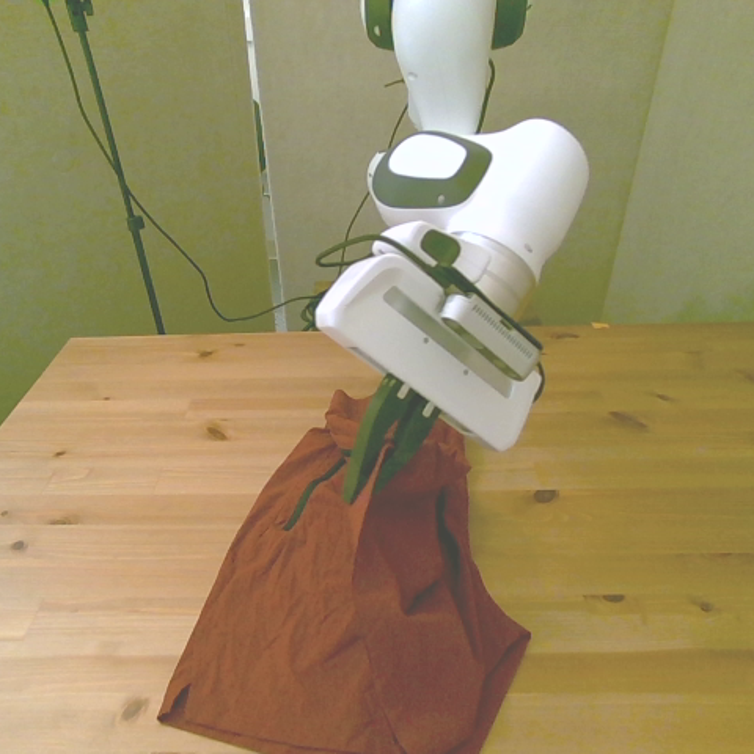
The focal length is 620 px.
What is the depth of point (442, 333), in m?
0.49
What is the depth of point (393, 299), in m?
0.47
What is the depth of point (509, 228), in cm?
48.3
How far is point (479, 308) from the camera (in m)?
0.48
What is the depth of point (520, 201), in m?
0.48
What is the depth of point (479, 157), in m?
0.51
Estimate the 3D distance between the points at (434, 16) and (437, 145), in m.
0.19
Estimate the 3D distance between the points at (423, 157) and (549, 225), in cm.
12.0
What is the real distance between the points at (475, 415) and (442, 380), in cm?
4.3
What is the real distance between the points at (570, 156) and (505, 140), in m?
0.06
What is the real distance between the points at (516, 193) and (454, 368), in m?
0.14
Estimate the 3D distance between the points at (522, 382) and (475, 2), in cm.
38.7
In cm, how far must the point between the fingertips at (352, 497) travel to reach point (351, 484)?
1.4
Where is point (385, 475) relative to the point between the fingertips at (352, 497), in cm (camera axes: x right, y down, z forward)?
2.6, -1.8, -0.2
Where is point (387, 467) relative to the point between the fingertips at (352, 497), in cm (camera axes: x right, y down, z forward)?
2.7, -2.4, -0.2
